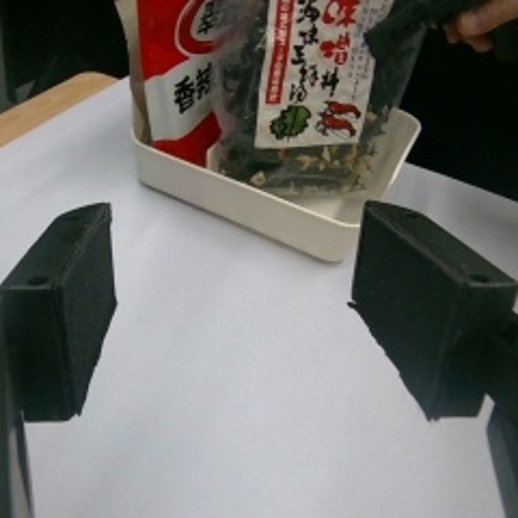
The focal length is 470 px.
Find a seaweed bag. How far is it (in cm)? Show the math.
Pixel: (307, 96)
Edge pixels: (218, 90), (395, 101)
Size in pixels = sqrt((395 - 218)^2 + (101 - 90)^2) = 177 px
Real size ≈ 14.9 cm
Distance = focal length * real size / size in pixels = 470 * 14.9 / 177 = 39.6 cm
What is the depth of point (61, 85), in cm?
62.7
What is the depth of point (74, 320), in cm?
8.2
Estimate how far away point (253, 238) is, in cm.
41.8
